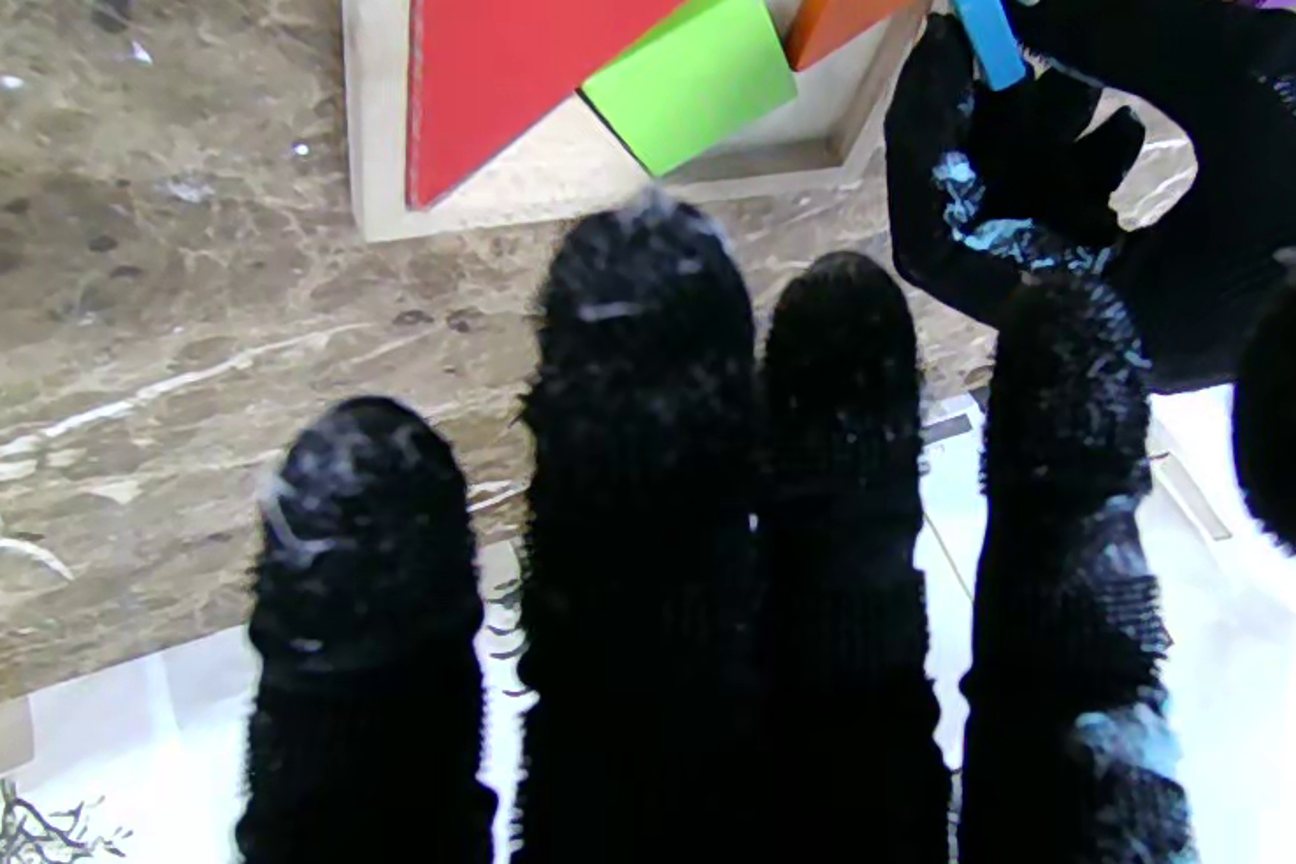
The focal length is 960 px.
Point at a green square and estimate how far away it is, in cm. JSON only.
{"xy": [699, 78], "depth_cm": 24.8}
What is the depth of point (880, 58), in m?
0.282
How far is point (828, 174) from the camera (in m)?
0.318
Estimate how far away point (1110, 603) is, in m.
0.106
